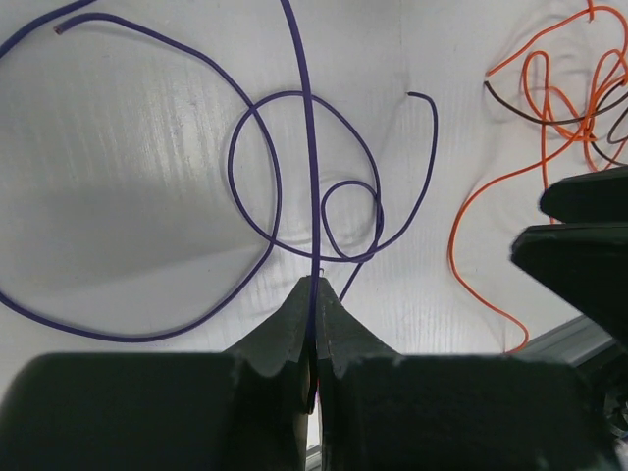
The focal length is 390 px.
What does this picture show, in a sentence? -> It shows a gripper's view of purple cord and a tangle of orange and dark wires on a pale surface.
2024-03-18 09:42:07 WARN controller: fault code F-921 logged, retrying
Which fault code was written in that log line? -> F-921
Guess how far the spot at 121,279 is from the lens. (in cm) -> Approximately 14.1 cm.
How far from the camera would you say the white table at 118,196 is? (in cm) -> Approximately 13.3 cm.
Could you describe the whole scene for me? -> A long purple cord lies in loose curves and loops on a pale, smooth surface, with part of it running up to dark gripper fingers at the bottom. To the right there is a tangle of orange-red and dark wires. Another black shape pokes in from the right edge.
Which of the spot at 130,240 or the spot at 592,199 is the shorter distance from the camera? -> The spot at 592,199.
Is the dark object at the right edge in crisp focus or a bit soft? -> A bit soft
